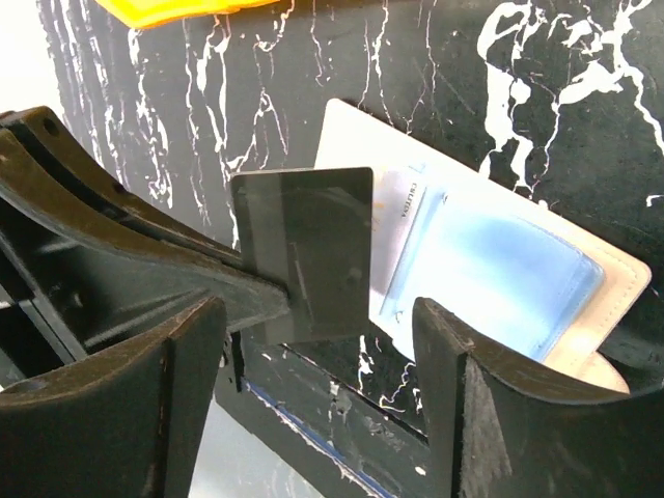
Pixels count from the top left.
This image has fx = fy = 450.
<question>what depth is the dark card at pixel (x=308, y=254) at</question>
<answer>18.4 centimetres</answer>
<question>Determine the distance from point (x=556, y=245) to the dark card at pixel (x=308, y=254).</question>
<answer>9.4 centimetres</answer>
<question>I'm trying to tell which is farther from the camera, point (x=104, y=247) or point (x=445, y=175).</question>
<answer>point (x=445, y=175)</answer>
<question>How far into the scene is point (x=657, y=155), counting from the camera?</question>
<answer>13.9 centimetres</answer>
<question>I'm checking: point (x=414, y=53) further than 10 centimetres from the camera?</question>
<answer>yes</answer>
